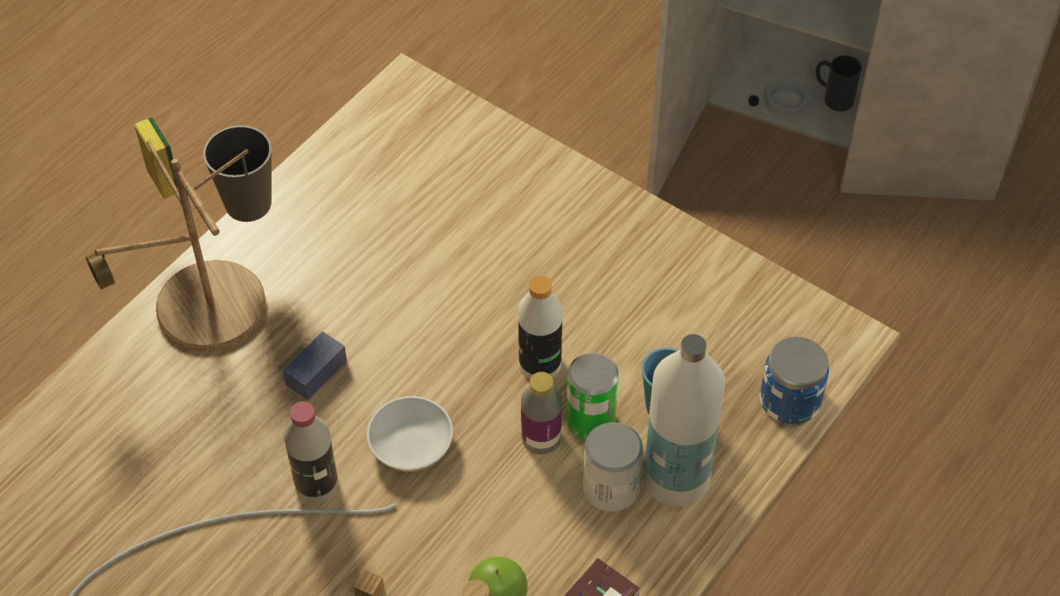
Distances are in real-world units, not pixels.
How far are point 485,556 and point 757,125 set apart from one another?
1918 millimetres

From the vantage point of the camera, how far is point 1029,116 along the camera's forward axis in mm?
3975

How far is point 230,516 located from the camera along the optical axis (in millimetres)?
2303

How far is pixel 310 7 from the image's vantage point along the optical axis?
13.724 feet

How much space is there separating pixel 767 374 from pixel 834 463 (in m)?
1.155

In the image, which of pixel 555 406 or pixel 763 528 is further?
pixel 763 528

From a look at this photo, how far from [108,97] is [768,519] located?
1.781 meters

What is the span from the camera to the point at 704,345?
2.090m

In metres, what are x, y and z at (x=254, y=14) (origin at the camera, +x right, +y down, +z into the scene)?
(-0.649, -0.668, 4.169)

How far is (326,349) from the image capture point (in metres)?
2.421

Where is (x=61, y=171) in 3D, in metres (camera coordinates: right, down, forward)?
(-1.028, -0.277, 3.885)

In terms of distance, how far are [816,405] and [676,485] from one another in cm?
23.8

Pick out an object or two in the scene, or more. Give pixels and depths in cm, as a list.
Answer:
- can (612, 467): 222.5 cm

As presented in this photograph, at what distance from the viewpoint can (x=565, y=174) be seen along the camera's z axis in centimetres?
265.1

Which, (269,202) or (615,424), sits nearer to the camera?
(615,424)

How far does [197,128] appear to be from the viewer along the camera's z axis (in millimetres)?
3958

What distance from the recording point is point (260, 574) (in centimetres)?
226.0

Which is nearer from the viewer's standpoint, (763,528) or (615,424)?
(615,424)
